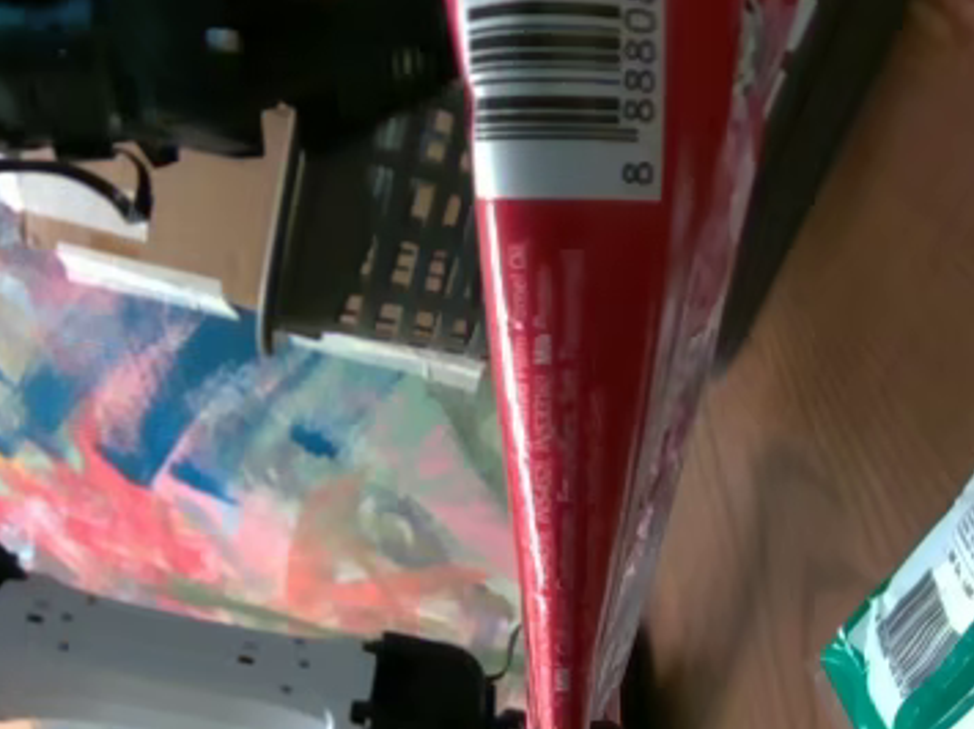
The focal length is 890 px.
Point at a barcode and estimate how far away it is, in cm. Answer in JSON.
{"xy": [566, 42], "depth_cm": 6.9}
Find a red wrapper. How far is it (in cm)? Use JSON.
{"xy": [621, 72], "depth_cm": 6.9}
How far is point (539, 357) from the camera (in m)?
0.07
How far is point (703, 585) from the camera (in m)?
0.51
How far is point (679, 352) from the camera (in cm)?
7.8
